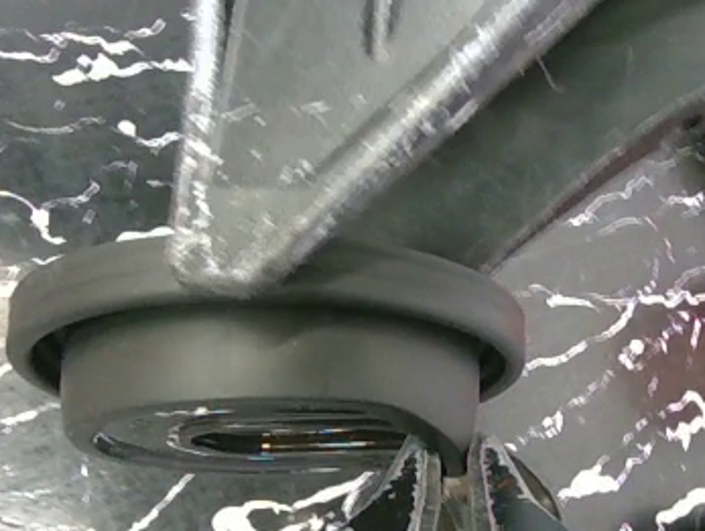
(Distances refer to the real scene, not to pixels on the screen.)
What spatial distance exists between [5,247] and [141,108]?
89 mm

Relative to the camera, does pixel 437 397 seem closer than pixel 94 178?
Yes

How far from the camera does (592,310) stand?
435 mm

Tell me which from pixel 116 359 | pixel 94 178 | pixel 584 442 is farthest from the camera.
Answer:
pixel 584 442

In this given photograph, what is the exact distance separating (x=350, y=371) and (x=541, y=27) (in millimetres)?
51

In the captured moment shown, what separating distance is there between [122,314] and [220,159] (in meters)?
0.032

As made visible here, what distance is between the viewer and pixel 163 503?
346 millimetres

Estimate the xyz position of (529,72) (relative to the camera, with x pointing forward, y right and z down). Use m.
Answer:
(0.144, 0.032, -0.035)

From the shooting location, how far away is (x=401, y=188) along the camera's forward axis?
14.5 cm

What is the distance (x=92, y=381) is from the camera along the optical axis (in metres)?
0.122

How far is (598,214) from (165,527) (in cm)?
28.7

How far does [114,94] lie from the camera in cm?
39.5

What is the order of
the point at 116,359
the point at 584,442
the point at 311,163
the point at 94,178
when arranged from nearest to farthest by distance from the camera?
the point at 311,163 → the point at 116,359 → the point at 94,178 → the point at 584,442

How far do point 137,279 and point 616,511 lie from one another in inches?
14.16

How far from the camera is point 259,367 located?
11.0cm

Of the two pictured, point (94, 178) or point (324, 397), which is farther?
point (94, 178)

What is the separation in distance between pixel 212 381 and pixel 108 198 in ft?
0.942

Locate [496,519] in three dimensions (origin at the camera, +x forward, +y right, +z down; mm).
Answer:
(98, 18, 32)

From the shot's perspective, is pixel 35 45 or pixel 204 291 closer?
pixel 204 291

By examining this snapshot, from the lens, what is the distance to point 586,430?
0.412 meters

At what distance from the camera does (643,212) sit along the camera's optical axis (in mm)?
465

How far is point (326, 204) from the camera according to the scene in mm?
95

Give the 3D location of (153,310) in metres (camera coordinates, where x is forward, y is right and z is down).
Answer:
(0.115, -0.027, 0.007)
